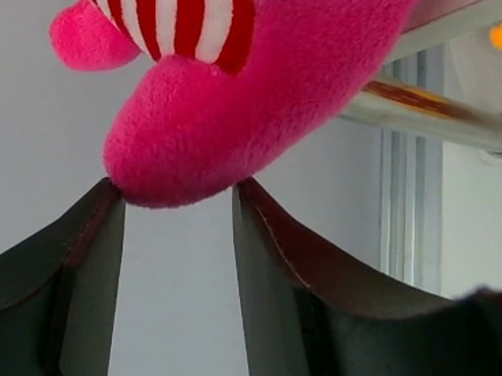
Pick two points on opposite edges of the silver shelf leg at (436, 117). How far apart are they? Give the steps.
Actual span ~ 2.2 cm
Opposite edges: (431, 137), (442, 97)
Apparent span = sqrt((442 - 431)**2 + (137 - 97)**2) = 41 px
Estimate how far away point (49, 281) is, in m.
0.077
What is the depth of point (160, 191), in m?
0.122
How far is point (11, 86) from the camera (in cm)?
29.0
